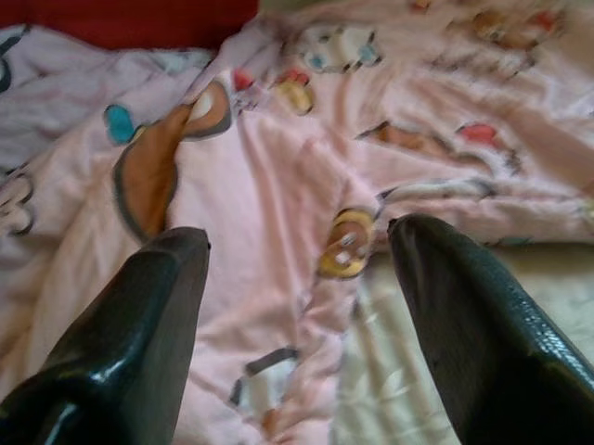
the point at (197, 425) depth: 0.257 m.
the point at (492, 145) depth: 0.528 m.
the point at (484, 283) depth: 0.064 m.
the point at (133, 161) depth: 0.342 m.
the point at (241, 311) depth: 0.307 m.
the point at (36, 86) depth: 0.401 m.
